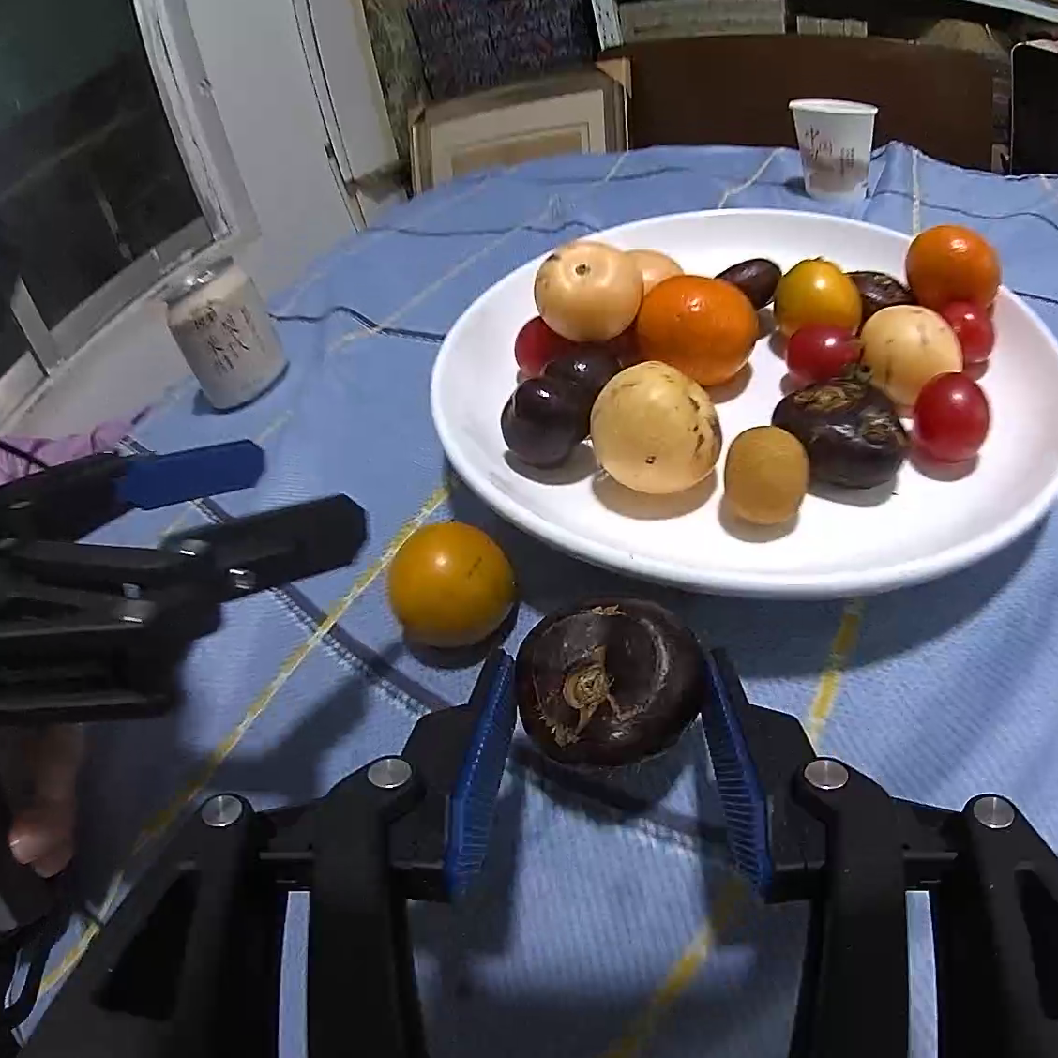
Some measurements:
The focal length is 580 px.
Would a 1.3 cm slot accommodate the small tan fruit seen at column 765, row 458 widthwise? no
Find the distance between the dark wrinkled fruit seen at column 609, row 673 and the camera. I'd say 11.3 cm.
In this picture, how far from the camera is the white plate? 15.8 cm from the camera.
